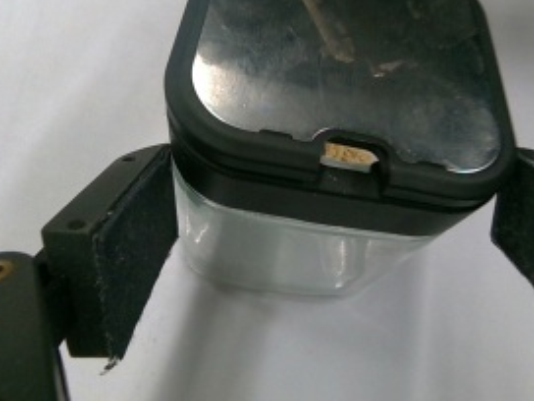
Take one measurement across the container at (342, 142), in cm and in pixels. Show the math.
True size ≈ 6.5 cm
Edge pixels: (169, 112), (505, 112)
Size in pixels = 505 − 169 = 336 px
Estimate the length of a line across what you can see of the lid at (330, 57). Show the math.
True size ≈ 6.6 cm
Edge pixels: (178, 39), (497, 78)
Size in pixels = √((497 − 178)² + (78 − 39)²) = 321 px
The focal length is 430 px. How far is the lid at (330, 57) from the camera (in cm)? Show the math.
Distance = focal length × true size / size in pixels = 430 × 6.6 / 321 = 8.8 cm
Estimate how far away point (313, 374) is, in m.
0.14
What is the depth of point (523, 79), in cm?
23.4
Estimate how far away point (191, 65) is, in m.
0.08
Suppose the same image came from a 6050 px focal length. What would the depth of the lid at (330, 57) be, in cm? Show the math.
Distance = focal length × true size / size in pixels = 6050 × 6.6 / 321 = 124.4 cm
